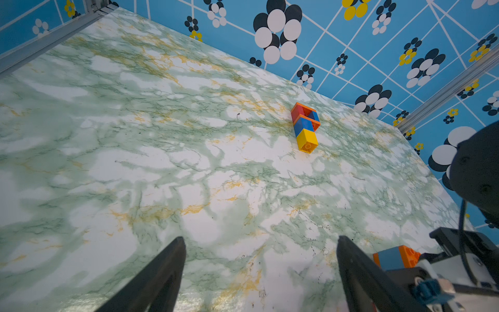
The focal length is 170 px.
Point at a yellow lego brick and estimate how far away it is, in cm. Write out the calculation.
Location: (307, 142)
Opposite edges: (299, 149), (314, 133)
Size in pixels = sqrt((314 - 299)**2 + (149 - 133)**2) = 22 px
Real size ~ 5.3 cm
Depth = focal length * real size / size in pixels = 170 * 5.3 / 22 = 41.0 cm
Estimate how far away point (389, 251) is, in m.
0.289
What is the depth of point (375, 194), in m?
0.428
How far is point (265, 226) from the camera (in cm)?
25.9
